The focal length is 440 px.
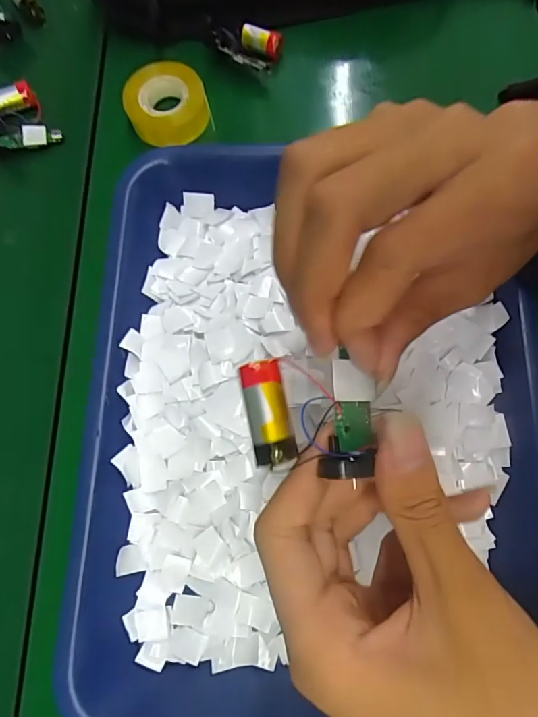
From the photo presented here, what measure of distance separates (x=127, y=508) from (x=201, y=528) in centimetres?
4.2

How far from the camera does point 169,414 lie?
25.4cm

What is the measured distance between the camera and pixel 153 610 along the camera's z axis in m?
0.24

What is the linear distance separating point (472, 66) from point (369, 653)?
49.1cm

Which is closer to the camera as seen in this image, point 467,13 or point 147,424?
point 147,424

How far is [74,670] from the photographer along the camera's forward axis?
8.38 inches

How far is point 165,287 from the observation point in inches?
11.30

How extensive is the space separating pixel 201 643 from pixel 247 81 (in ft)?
1.28

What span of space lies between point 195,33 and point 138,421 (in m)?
0.30

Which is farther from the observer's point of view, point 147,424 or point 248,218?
point 248,218

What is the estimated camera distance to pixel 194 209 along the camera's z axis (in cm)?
31.0

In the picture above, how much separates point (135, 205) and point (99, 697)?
27.3 centimetres

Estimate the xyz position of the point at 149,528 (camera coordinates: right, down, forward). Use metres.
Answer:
(-0.066, 0.097, 0.246)

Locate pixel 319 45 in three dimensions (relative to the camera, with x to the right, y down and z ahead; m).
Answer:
(0.045, -0.260, 0.382)

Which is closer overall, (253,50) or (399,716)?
(399,716)

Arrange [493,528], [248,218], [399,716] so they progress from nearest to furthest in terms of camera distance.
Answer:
1. [399,716]
2. [493,528]
3. [248,218]

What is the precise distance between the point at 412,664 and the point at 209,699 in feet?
0.49

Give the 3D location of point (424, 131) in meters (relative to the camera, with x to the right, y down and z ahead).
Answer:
(0.046, -0.066, 0.129)

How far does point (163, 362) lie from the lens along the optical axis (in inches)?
10.18

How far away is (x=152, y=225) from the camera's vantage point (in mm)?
301

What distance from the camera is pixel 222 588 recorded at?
0.24 m

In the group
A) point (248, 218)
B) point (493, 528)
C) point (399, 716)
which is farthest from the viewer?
point (248, 218)

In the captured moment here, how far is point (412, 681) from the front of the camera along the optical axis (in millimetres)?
112
